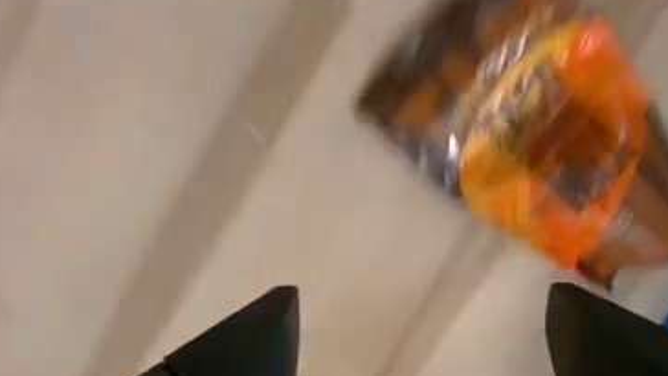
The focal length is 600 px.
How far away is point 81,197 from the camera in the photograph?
183mm

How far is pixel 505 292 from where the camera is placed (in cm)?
23.6

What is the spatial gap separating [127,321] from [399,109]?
0.113m

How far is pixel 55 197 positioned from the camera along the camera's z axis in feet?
0.596

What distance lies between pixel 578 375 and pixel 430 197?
12.7 cm

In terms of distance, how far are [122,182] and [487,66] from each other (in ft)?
0.394

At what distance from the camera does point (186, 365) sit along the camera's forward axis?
0.073 m

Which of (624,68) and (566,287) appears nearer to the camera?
(566,287)

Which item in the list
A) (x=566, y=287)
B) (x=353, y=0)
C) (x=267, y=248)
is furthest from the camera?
(x=267, y=248)

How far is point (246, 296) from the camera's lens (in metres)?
0.208

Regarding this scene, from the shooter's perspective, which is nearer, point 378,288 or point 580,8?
point 580,8

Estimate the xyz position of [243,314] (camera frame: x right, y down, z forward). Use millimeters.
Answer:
(-14, 19, 92)

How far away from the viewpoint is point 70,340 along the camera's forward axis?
0.198 metres

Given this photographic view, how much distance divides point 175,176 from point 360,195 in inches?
2.39

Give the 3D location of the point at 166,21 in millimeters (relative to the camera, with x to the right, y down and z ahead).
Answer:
(-46, -47, 173)

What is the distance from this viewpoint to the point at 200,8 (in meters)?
0.173

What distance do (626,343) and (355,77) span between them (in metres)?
0.132

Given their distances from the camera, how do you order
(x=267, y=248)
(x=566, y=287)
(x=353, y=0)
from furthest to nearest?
(x=267, y=248), (x=353, y=0), (x=566, y=287)

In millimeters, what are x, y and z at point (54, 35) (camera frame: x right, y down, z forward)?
(-75, -41, 167)

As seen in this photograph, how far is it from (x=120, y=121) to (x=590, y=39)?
15.3 centimetres

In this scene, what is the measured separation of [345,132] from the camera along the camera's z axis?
0.645 feet

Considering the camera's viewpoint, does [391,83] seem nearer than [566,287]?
No

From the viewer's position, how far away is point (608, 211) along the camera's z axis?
0.648 ft
